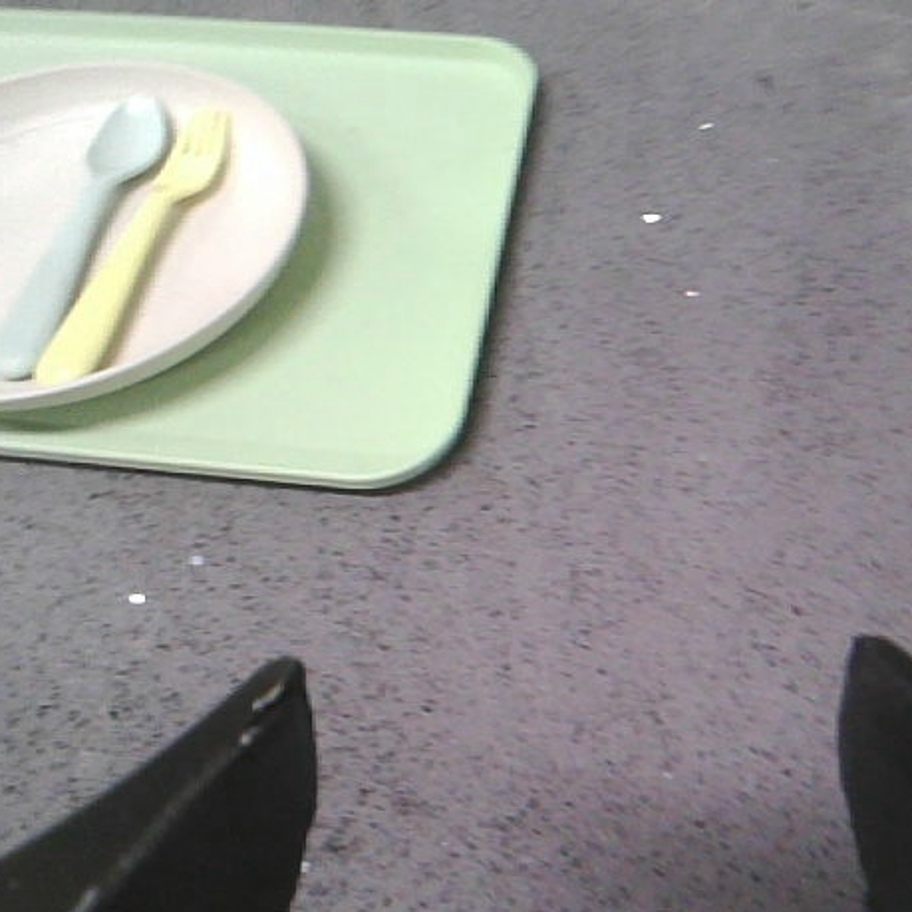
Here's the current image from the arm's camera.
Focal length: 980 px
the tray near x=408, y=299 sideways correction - 7.1 centimeters to the left
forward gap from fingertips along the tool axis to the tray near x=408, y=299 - 29.5 centimeters
